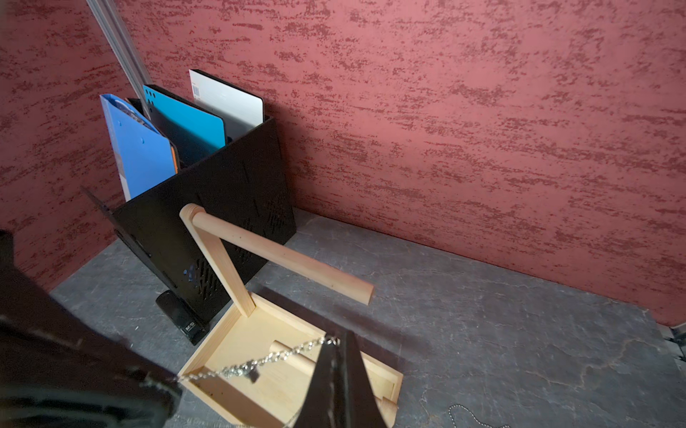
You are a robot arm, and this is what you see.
How far does the camera sit from point column 394, row 198 (centimetres)? Use a full sentence.
Answer: Point column 394, row 198 appears at a camera distance of 52.1 centimetres.
Work out how far point column 301, row 13 is from the camera's viewpoint. Measure in centimetres. Use a full sentence.
Answer: From the viewpoint of this photo, point column 301, row 13 is 36.9 centimetres away.
Please report the distance between the lens and point column 450, row 151. Measure in centimetres. Use a full sentence.
Answer: Point column 450, row 151 appears at a camera distance of 40.9 centimetres.
